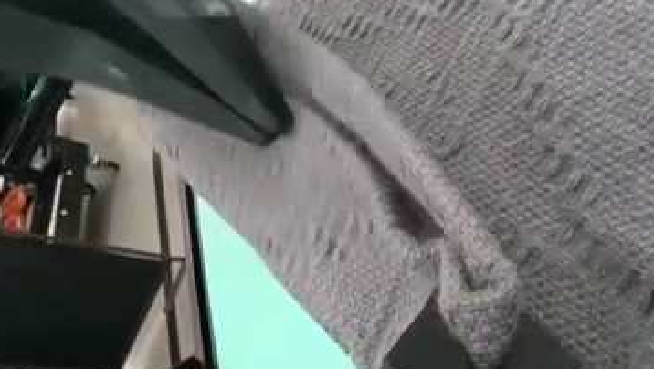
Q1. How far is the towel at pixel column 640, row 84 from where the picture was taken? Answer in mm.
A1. Roughly 114 millimeters from the viewpoint.

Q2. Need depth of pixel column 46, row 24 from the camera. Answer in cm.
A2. The depth is 15.6 centimeters.

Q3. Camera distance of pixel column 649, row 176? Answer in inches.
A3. Approximately 4.2 inches.

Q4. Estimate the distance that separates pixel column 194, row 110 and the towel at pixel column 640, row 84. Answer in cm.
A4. 11.1 centimeters

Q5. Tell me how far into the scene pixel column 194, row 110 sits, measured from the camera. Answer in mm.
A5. Roughly 165 millimeters.

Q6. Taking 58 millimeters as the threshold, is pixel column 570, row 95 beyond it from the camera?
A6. yes

